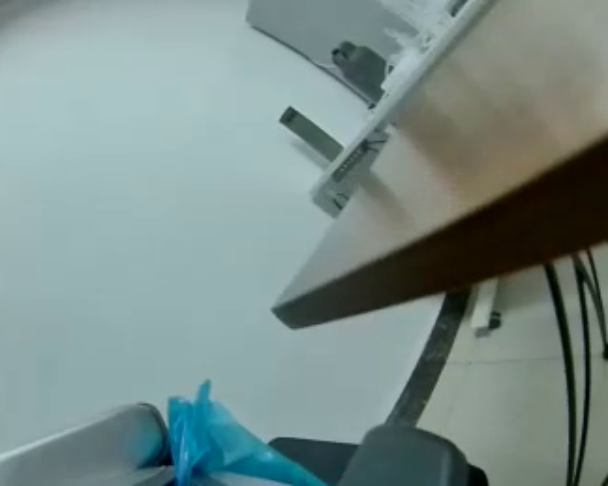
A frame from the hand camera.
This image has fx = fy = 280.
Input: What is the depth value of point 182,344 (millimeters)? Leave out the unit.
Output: 627
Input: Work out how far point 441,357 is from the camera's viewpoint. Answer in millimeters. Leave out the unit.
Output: 990
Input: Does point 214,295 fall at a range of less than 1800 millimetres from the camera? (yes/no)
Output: Yes
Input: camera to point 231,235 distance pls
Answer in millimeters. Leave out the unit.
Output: 808
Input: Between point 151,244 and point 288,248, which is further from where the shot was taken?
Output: point 288,248
